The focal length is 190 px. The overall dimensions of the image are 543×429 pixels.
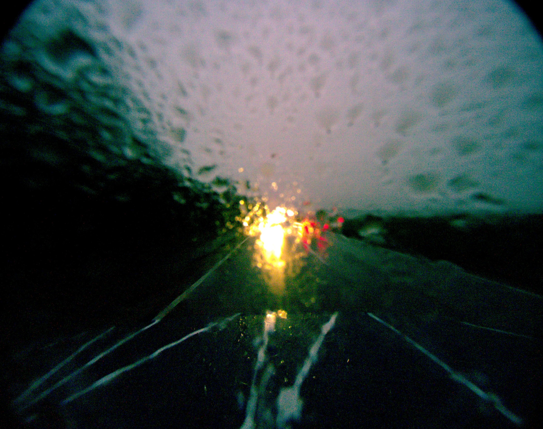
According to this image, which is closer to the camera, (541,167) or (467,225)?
(541,167)

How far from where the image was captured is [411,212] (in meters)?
2.33

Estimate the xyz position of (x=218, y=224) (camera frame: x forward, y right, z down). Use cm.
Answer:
(2728, -774, 109)

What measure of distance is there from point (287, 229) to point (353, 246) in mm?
10821

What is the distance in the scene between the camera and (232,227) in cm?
3025

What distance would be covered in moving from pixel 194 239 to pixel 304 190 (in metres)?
15.0

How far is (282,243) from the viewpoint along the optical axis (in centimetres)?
1123

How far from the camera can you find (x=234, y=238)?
14513mm

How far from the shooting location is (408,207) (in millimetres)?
2128

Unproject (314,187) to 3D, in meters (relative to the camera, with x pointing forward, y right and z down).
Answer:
(2.48, 0.55, -0.38)

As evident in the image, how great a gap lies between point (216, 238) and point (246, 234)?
105 inches

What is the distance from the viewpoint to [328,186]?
8.50 feet

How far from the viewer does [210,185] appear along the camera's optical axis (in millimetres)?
31132

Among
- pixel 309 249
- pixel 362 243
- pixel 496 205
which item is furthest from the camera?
pixel 362 243

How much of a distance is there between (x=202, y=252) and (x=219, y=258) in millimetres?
2575

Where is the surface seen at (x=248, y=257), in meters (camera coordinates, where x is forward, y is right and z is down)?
(7.64, -0.98, 1.63)

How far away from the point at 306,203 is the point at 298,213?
0.31 metres

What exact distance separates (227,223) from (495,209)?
1206 inches

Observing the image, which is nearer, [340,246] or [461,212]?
[461,212]

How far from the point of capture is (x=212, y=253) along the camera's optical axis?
9.31m

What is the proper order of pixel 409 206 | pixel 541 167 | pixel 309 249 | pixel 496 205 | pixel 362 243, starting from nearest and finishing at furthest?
pixel 541 167 < pixel 496 205 < pixel 409 206 < pixel 309 249 < pixel 362 243

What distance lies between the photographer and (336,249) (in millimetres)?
9112

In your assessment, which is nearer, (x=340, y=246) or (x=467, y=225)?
(x=340, y=246)
